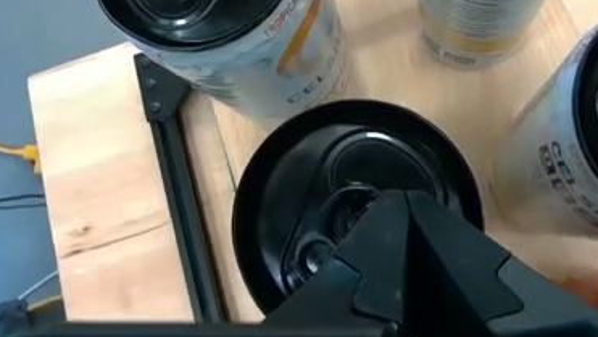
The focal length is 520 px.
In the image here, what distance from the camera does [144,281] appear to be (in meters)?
0.447

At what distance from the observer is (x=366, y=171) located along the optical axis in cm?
11.7

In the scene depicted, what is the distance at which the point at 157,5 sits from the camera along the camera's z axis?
13.1 cm

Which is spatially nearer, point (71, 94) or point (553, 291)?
point (553, 291)

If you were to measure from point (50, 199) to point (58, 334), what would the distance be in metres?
0.479

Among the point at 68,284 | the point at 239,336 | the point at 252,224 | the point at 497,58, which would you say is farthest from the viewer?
the point at 68,284

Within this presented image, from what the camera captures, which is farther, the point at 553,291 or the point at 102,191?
the point at 102,191

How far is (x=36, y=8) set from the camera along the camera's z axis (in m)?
1.564

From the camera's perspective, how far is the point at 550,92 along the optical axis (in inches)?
4.83

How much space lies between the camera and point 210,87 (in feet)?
0.500

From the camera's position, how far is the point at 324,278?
6.9cm

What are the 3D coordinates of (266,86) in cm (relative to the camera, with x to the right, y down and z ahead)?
(-0.9, -2.5, 15.8)

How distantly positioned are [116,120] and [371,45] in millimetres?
274

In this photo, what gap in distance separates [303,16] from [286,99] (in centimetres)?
4.3

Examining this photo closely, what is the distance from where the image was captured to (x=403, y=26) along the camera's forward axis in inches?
10.69

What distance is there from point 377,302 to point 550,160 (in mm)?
82

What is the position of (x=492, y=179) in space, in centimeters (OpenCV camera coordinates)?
(9.4, 0.5, 24.5)

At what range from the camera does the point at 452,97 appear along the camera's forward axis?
261 millimetres

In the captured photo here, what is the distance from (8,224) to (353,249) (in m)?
1.606

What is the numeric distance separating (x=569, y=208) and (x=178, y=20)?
110mm

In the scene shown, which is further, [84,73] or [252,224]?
[84,73]

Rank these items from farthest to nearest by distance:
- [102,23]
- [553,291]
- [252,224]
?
[102,23] > [252,224] > [553,291]

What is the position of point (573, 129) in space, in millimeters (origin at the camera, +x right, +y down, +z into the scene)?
(58, -8, 103)
